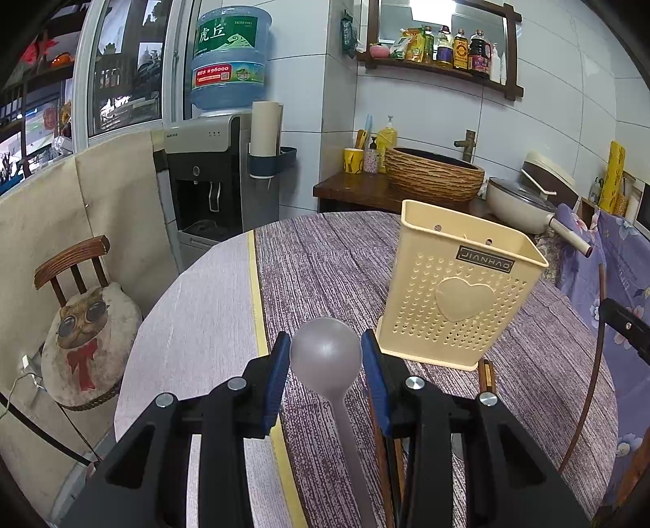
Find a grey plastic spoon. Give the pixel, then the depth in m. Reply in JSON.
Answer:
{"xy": [325, 358], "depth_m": 0.110}

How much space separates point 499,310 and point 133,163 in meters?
0.954

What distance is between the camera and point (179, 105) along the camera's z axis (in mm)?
659

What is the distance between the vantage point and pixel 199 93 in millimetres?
544

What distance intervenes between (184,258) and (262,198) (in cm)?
40.7

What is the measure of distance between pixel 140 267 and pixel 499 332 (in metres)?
0.985

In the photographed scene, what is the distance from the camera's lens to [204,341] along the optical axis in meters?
0.254

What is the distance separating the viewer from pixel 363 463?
6.33 inches

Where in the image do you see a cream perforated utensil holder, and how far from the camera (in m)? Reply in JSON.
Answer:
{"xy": [459, 293], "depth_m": 0.190}

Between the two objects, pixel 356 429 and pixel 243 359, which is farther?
pixel 243 359

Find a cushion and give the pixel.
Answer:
(85,317)

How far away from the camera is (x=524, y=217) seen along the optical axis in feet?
1.902

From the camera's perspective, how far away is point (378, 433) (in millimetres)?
181

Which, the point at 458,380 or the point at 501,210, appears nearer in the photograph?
the point at 458,380

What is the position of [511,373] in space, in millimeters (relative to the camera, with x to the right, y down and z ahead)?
(232, 126, 228)

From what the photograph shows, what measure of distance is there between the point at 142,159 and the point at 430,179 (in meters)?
0.939

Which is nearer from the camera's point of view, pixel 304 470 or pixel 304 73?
pixel 304 470

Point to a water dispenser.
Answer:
[211, 179]

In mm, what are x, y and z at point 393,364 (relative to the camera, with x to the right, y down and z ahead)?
(26, 35, 88)

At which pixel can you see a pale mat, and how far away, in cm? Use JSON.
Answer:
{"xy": [195, 325], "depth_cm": 27.1}

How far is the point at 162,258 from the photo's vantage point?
0.807m

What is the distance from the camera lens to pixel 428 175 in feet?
2.217
